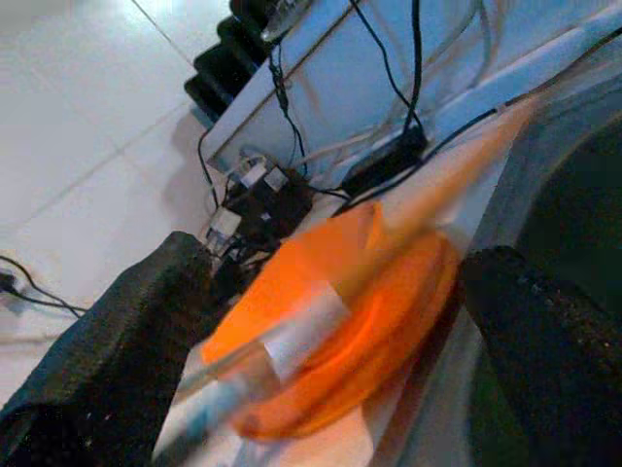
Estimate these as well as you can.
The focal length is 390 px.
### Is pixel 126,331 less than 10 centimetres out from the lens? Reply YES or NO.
YES

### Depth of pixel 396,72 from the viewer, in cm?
around 47.4 centimetres

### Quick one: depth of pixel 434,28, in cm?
around 41.3 centimetres

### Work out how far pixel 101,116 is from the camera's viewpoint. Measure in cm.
around 78.9 centimetres

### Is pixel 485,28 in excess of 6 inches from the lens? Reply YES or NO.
YES

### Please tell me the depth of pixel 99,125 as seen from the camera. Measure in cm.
around 78.4 centimetres

